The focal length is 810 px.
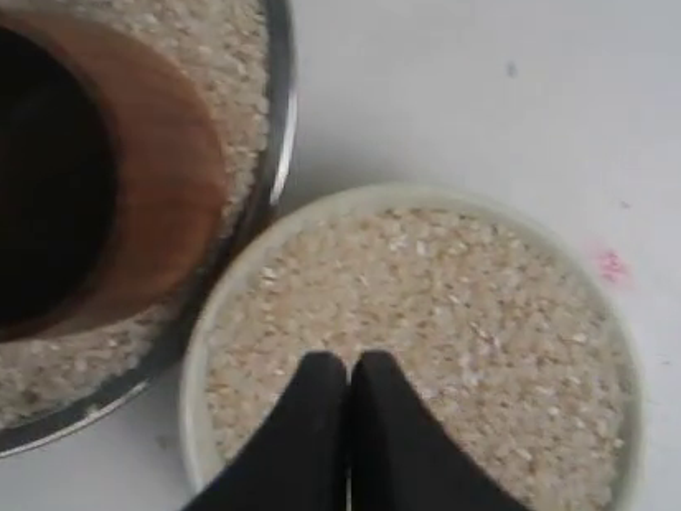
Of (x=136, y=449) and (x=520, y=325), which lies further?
(x=136, y=449)

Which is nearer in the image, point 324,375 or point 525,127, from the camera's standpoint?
point 324,375

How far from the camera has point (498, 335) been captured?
0.729 ft

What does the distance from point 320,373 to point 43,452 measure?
0.19 m

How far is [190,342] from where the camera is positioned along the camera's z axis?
220 mm

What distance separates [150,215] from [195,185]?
2.7 cm

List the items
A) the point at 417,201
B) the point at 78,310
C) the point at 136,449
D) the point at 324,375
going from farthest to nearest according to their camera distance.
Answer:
the point at 136,449
the point at 417,201
the point at 78,310
the point at 324,375

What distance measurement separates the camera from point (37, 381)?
238 mm

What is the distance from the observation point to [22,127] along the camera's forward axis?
236 millimetres

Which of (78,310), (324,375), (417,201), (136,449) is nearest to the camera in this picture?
(324,375)

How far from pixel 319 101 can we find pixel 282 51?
1.39 inches

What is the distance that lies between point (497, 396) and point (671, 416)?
0.09 m

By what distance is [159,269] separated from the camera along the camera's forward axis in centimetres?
19.9

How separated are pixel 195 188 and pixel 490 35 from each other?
0.382 ft

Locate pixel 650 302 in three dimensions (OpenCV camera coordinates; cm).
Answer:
(10.4, 1.6, 27.5)

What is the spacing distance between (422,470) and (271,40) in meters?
0.17

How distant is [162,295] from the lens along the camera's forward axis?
0.22 meters

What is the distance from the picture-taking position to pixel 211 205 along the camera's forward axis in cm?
22.1

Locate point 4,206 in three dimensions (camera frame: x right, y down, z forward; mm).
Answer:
(-97, -14, 235)

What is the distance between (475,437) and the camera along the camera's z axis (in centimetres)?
22.9

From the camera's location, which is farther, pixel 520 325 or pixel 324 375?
pixel 520 325

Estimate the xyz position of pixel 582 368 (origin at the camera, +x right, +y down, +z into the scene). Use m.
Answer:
(0.065, 0.030, 0.221)

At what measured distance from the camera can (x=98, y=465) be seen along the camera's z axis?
273mm
